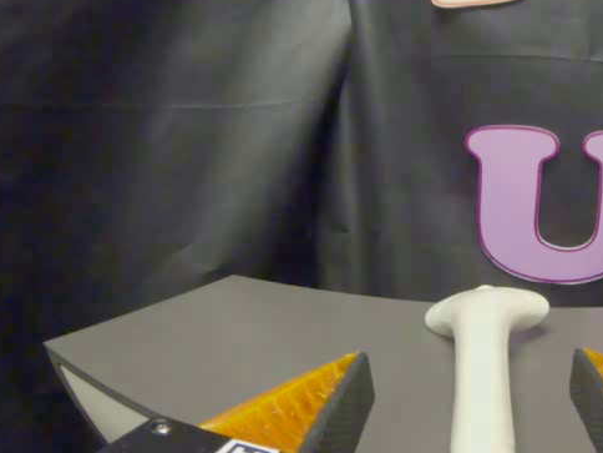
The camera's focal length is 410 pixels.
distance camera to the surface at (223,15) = 52.5 cm
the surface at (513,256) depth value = 62.4 cm
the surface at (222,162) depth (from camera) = 55.1 cm
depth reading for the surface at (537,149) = 55.1 cm
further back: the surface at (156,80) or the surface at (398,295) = the surface at (398,295)
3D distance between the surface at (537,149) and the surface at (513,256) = 21.8 cm
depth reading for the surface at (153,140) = 50.8 cm
